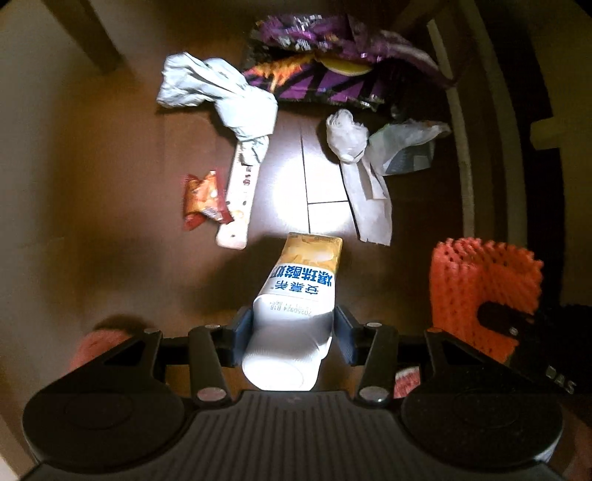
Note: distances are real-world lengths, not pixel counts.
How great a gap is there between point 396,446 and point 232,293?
0.27 meters

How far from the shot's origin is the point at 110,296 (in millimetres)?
268

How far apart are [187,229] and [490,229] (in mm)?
387

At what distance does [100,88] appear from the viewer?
23.1 centimetres

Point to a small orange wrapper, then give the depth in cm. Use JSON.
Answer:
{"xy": [201, 200], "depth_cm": 25.6}

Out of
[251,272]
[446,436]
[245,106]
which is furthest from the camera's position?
[251,272]

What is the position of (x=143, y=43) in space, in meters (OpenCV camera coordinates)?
(-0.183, -0.245, 0.232)

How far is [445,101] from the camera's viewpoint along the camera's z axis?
0.991 feet

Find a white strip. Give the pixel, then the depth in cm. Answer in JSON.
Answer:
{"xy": [238, 206], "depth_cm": 26.7}

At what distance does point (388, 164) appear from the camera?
10.44 inches

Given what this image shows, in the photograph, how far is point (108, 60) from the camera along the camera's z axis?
0.741 feet

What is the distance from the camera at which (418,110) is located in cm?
28.9

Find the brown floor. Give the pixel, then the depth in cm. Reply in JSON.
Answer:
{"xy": [110, 167], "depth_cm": 25.0}

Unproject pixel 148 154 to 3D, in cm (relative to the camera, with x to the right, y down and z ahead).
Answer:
(-15.6, -9.7, 25.7)

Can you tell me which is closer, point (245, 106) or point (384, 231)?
point (245, 106)

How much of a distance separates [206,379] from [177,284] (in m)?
0.24

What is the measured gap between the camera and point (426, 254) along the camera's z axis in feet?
1.06

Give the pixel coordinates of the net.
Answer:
(481, 274)

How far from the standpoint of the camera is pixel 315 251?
0.16 metres

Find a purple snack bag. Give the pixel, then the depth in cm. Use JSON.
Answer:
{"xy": [314, 70], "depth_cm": 24.0}

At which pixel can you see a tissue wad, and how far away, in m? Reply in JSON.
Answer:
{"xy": [345, 135], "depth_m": 0.254}

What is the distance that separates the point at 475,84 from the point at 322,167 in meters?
0.27
